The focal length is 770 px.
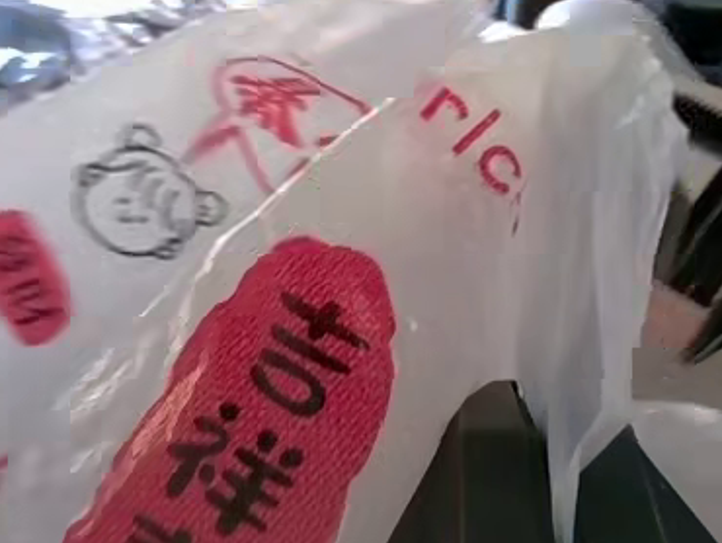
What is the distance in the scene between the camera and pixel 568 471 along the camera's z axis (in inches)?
2.66

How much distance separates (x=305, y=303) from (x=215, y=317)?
13 millimetres

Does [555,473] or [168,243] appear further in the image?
[168,243]

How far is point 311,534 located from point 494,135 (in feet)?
0.219

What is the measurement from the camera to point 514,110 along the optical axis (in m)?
0.124

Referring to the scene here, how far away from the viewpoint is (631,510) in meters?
0.063

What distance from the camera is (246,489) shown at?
3.78 inches

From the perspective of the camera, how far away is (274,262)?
11.2cm

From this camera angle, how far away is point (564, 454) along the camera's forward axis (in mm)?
70

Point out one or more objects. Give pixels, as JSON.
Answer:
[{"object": "film", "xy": [574, 446]}]

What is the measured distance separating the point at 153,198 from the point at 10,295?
0.030 meters

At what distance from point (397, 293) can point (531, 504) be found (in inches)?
1.85

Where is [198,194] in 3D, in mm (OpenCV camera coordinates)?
(-30, -14, 150)

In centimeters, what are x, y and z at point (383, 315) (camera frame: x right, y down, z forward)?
(0.3, 0.6, 10.4)

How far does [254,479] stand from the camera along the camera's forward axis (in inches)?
3.79

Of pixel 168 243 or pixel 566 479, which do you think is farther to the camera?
pixel 168 243

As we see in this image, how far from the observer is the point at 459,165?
12.1 cm

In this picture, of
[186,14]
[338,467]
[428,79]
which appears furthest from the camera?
[186,14]
